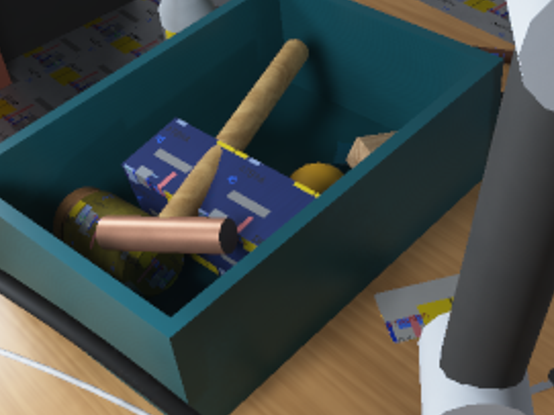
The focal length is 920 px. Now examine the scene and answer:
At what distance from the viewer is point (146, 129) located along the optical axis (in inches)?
33.38

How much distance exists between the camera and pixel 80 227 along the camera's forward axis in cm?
75.4

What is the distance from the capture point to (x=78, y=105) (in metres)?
0.777

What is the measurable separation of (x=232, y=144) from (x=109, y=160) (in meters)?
0.134

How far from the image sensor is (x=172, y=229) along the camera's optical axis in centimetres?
67.3

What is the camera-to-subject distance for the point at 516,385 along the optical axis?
0.476 m

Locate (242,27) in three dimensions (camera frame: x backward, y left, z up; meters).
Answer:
(-0.888, 0.033, 0.171)

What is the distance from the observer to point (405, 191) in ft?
2.413

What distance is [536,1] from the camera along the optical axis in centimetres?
31.5

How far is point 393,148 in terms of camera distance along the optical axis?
695 millimetres

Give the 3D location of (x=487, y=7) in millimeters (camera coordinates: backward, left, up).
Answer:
(-2598, -593, 562)

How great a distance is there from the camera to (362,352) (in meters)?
0.705

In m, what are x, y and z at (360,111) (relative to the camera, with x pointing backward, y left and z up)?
(-0.919, -0.084, 0.095)
